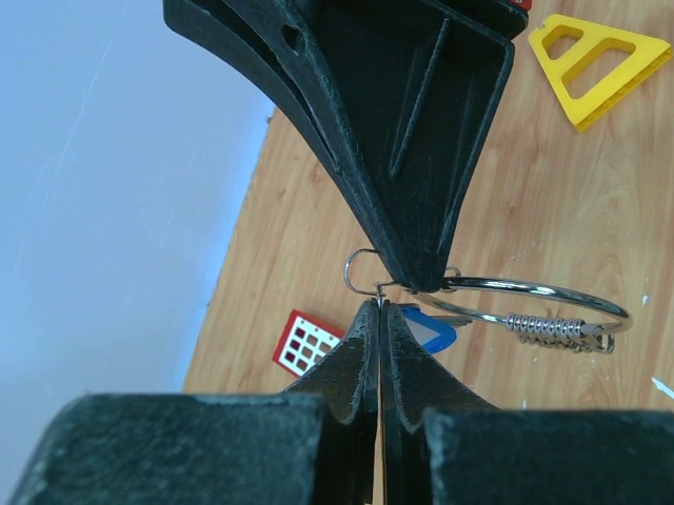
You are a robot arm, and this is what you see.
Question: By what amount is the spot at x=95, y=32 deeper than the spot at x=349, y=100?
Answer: Around 47.2 cm

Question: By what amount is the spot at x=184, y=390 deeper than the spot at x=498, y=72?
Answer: Around 54.7 cm

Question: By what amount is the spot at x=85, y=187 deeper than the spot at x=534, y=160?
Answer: Around 18.8 cm

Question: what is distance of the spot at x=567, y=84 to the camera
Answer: Around 41.7 cm

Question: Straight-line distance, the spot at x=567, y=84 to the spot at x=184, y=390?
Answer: Around 62.7 cm

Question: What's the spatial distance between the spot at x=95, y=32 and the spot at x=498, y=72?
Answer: Around 62.4 cm

